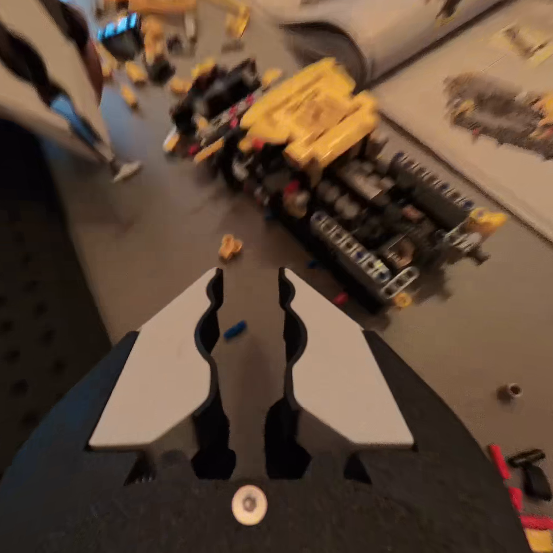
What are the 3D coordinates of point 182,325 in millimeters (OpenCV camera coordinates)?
(-31, 17, 93)

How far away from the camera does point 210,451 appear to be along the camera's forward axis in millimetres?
160

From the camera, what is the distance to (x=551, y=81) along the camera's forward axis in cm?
26.2

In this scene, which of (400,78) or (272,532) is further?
(400,78)

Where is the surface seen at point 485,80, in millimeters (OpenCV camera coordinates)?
(165, -154, 265)

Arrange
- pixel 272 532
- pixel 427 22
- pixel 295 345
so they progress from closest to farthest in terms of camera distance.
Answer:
pixel 272 532 → pixel 295 345 → pixel 427 22

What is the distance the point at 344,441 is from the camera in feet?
0.202

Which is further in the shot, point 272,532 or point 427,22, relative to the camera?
point 427,22

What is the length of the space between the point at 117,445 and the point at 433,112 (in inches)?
11.81

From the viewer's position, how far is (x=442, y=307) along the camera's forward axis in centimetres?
19.2

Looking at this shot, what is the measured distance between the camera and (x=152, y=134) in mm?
268

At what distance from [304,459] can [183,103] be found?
0.892 ft

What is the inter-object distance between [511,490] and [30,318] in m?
0.290

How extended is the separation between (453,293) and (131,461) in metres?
0.202

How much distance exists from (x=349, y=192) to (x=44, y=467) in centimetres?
18.6

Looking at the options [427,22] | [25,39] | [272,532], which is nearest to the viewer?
[272,532]

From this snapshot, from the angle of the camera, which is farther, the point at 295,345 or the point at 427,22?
the point at 427,22

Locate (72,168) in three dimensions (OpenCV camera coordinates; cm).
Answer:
(-18.1, -9.3, 25.5)

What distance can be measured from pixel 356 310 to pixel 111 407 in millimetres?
158

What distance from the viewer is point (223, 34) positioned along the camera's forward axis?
32.0 centimetres

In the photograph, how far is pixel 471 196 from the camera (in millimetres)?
226

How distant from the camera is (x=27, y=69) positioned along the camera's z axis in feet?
0.660

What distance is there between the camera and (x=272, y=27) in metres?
0.319
